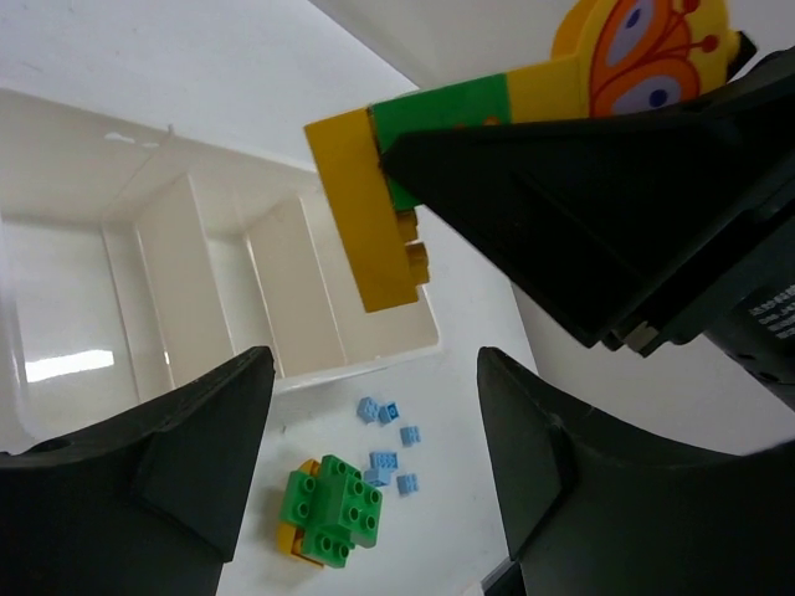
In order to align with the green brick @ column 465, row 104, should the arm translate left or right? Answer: Right.
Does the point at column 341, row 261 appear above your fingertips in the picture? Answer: Yes.
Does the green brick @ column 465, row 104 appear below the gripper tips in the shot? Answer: No.
